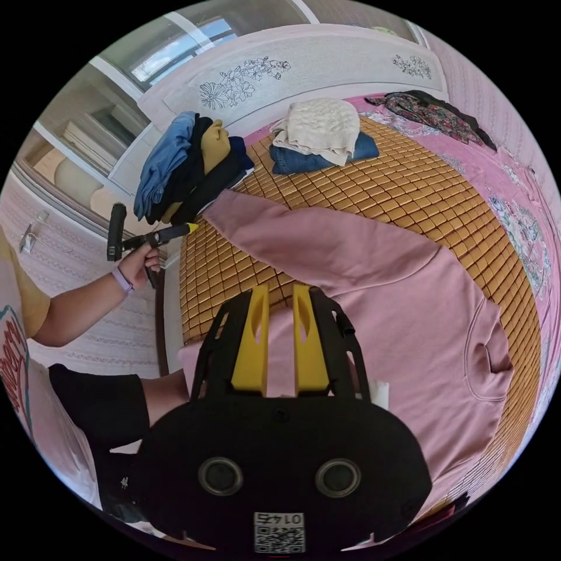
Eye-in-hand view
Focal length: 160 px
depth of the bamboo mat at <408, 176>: 10.0 in
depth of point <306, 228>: 11.4 in
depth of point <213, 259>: 14.8 in
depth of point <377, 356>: 7.6 in
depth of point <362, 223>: 10.1 in
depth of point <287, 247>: 11.6 in
